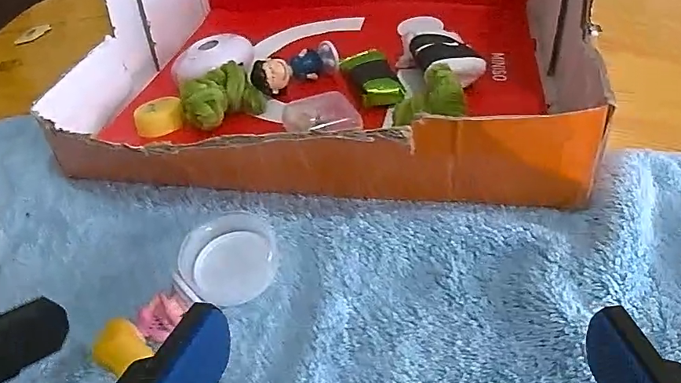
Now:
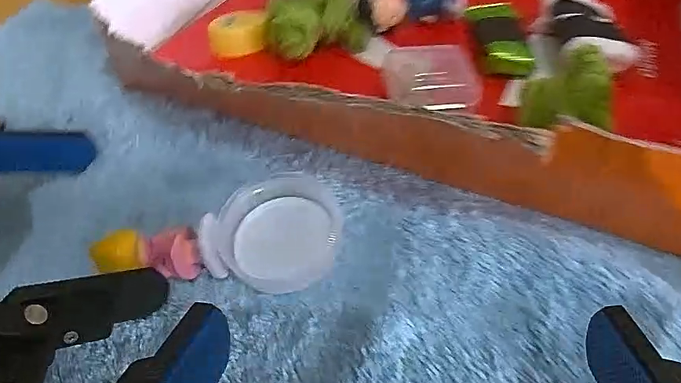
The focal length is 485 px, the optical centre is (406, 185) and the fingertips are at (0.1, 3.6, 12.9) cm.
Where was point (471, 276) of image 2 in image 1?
[384, 257]
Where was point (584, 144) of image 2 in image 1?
[439, 130]
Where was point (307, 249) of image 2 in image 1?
[253, 267]
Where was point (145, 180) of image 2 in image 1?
[108, 247]
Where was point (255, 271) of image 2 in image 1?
[216, 292]
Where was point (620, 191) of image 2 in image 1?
[482, 163]
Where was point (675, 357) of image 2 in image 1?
[561, 279]
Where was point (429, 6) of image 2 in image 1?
[310, 65]
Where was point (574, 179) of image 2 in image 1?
[443, 163]
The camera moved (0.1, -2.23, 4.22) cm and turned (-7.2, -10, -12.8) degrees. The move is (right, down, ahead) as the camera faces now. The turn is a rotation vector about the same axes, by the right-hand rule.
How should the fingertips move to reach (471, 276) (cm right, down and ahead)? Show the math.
In image 1: (384, 257)
Lens distortion: small
Without the rotation = (384, 257) rotated by (7.2, 10, 12.8) degrees = (460, 199)
Shift in y = 199 − 276 = -77 px
Pixels from centre = 199 − 185 = 14 px
Depth = (focal length × move down − pixels from centre × move ahead) / shift = (485 × (-2.23) − 14 × 4.22) / (-77) = (-1081.55 − 59.08) / (-77) = -1140.63 / (-77) = 14.8 cm
Right of the camera = (x − centre x) × depth / focal length = (471 − 406) × 14.8 / 485 = 2.0 cm
Down from the camera = (y − centre y) × depth / focal length = (276 − 185) × 14.8 / 485 = 2.8 cm
From the fingertips = (right, down, depth) − fingertips = (2.0, 2.8, 14.8) − (0.1, 3.6, 12.9) = (1.9, -0.8, 1.9) cm
Is that point where the fingertips would close? no
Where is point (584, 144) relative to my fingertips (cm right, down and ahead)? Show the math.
In image 1: (439, 130)
Lens distortion: small
Without the rotation = (439, 130) rotated by (7.2, 10, 12.8) degrees = (546, 84)
Shift in y = 84 − 144 = -60 px
Pixels from centre = 84 − 185 = -101 px
Depth = (focal length × move down − pixels from centre × move ahead) / shift = (485 × (-2.23) − (-101) × 4.22) / (-60) = (-1081.55 − (-426.22)) / (-60) = -655.33 / (-60) = 10.9 cm
Right of the camera ≈ 4.2 cm
Down from the camera ≈ -1.0 cm
From the fingertips = (right, down, depth) − fingertips = (4.2, -1.0, 10.9) − (0.1, 3.6, 12.9) = (4.1, -4.6, -2.0) cm
Is that point where the fingertips would close? no
